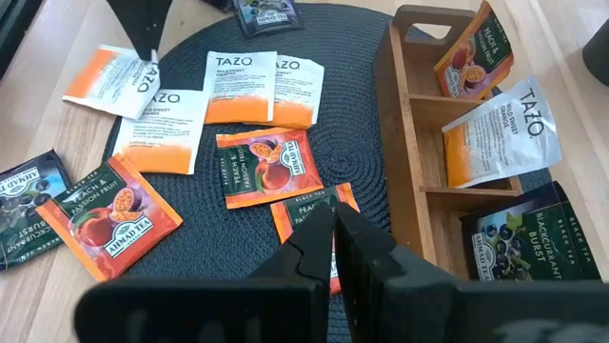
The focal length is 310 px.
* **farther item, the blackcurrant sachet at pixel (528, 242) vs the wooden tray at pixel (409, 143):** the wooden tray
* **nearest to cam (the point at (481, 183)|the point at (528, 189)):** the point at (481, 183)
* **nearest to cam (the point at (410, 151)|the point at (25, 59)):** the point at (410, 151)
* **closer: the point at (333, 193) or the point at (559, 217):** the point at (559, 217)
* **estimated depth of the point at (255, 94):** 10.7 in
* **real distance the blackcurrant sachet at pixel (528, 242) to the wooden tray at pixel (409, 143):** 3.7 in
